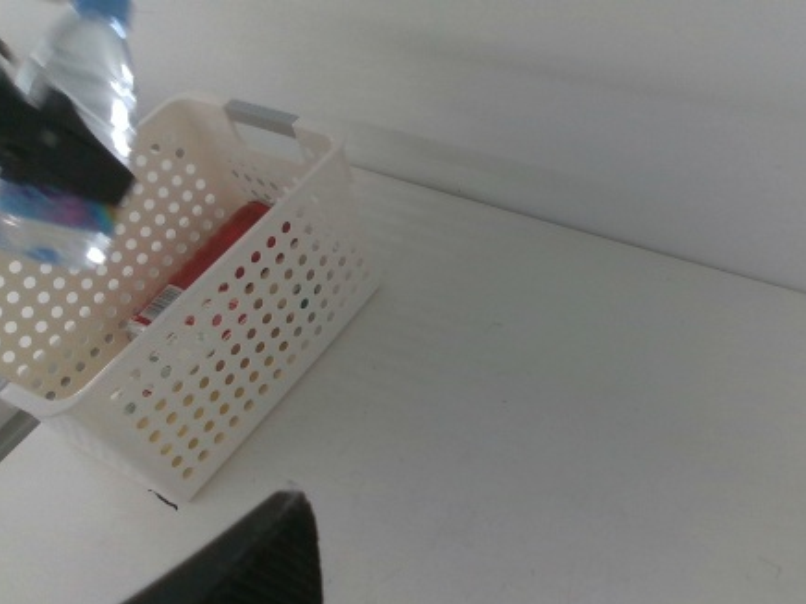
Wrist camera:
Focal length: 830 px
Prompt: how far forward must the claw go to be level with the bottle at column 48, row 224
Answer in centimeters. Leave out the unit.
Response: 32.2

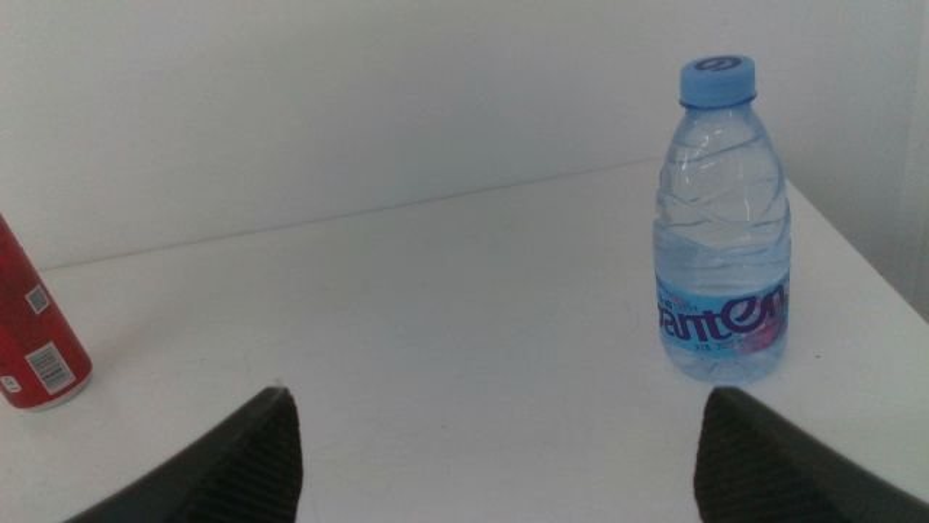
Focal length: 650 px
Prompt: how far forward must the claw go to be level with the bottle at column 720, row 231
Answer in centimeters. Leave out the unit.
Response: 19.0

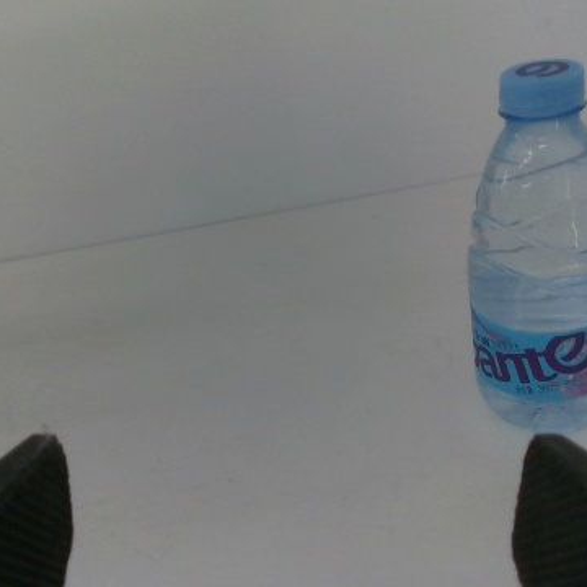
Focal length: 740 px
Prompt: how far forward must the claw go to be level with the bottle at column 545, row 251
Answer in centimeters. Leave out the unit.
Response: 18.8

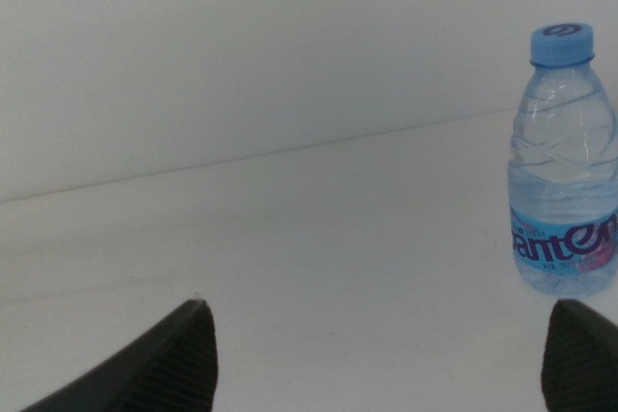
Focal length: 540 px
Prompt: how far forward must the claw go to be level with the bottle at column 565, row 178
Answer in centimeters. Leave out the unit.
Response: 18.8

